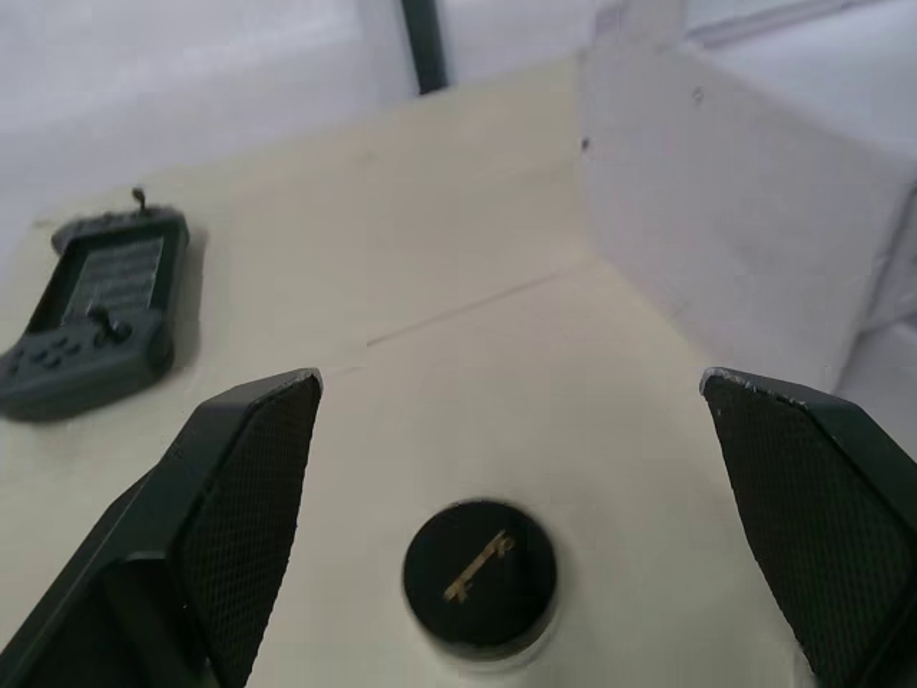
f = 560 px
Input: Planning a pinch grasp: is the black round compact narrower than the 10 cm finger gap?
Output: Yes
